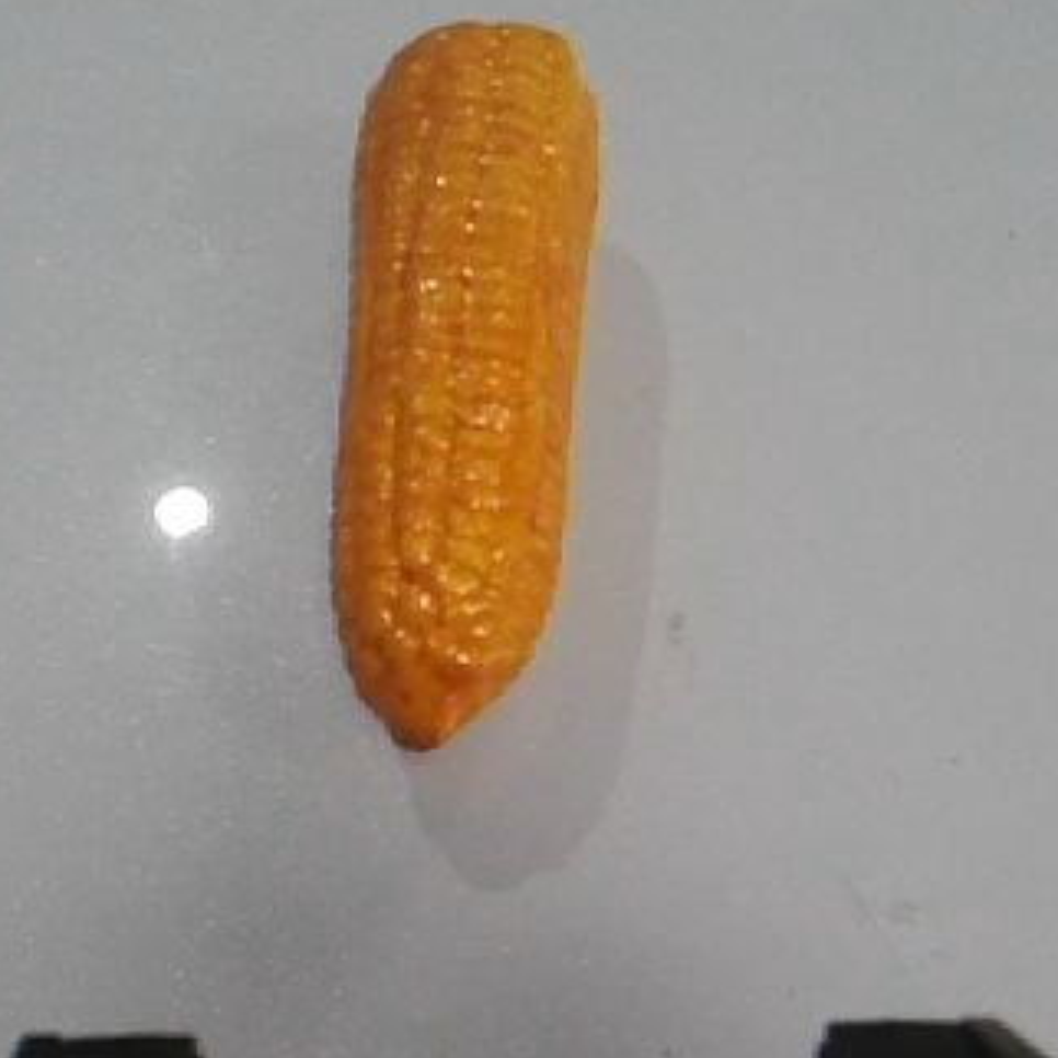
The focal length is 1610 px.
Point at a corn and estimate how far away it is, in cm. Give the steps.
Position in the image: (478, 133)
Edges: (345, 378), (572, 392)
Size in pixels = √((572 − 345)² + (392 − 378)²) = 227 px
Physical size ≈ 3.8 cm
Distance = focal length × physical size / size in pixels = 1610 × 3.8 / 227 = 27.0 cm
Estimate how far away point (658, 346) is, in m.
0.31
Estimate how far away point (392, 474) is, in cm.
26.0
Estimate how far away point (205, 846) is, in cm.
27.9
